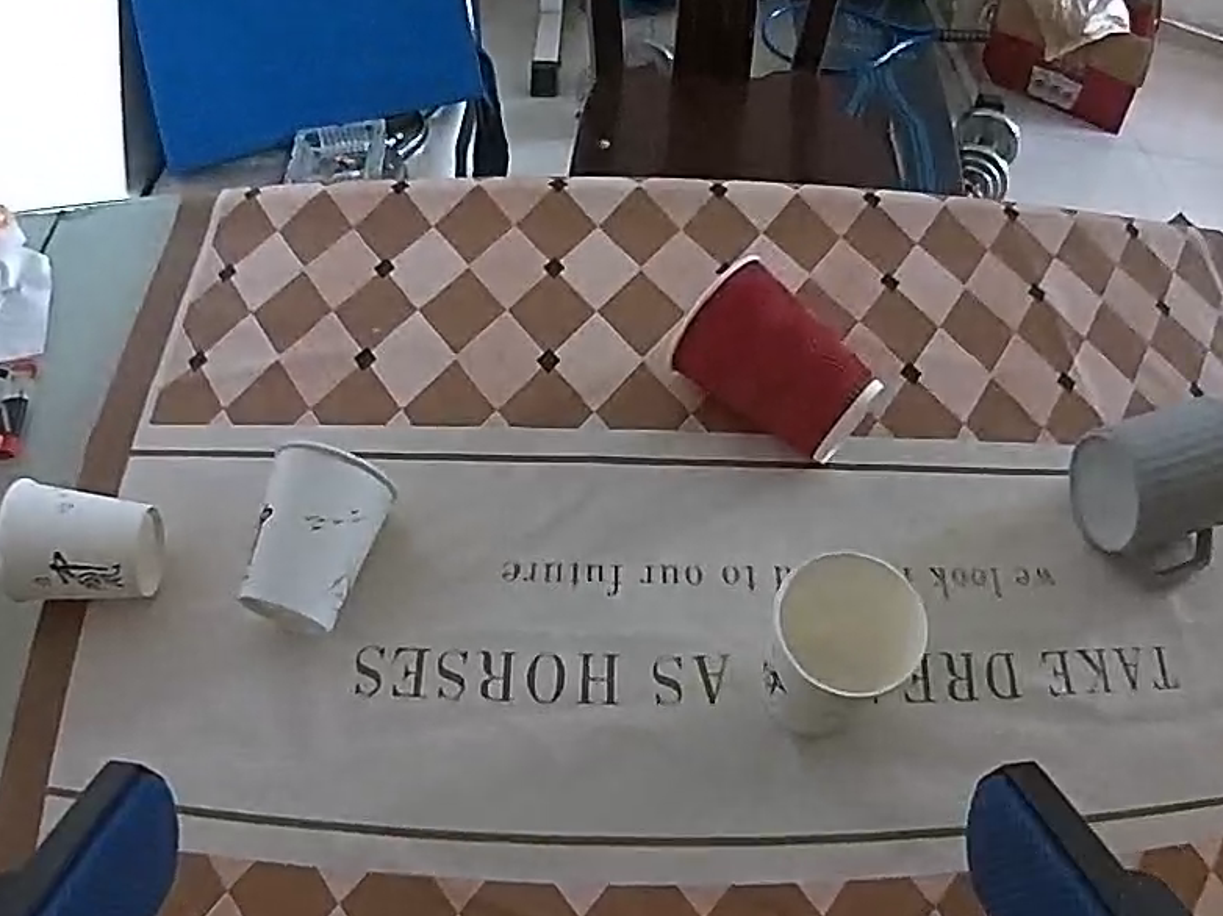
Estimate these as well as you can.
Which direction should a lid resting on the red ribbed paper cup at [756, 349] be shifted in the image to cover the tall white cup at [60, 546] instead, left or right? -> left
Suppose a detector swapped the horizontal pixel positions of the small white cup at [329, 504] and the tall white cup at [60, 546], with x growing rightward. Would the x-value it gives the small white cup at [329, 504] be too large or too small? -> too small
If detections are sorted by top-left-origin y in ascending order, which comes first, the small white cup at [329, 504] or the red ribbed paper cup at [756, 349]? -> the red ribbed paper cup
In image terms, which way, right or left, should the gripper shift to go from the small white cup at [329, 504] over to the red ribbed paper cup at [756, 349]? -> right
